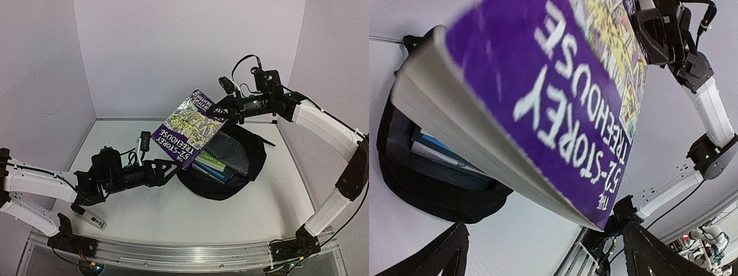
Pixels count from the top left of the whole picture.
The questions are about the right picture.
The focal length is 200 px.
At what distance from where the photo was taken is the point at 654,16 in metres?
0.161

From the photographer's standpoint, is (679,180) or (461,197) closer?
(461,197)

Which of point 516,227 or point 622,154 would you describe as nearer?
point 622,154

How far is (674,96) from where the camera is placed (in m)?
0.556

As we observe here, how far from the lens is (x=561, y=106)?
5.7cm

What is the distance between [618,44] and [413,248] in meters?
0.329

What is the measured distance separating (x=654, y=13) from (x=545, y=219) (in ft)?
1.484

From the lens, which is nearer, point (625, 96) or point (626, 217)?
point (625, 96)

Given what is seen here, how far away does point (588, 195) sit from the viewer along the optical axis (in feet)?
0.268

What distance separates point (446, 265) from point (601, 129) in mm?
100

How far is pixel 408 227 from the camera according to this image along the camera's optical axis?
0.211 m

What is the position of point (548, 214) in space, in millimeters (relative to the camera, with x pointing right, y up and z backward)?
(1, -199, -462)

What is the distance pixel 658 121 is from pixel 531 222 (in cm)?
51.1

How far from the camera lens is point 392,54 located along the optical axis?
1.202ft

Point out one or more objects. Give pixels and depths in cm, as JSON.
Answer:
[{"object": "purple cover", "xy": [570, 103], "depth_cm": 6.1}, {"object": "bag", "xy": [421, 184], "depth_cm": 21.4}]

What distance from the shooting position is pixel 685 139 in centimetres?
56.4

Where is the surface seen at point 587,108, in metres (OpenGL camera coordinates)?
(0.014, 0.010, -0.071)

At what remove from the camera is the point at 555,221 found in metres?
0.460
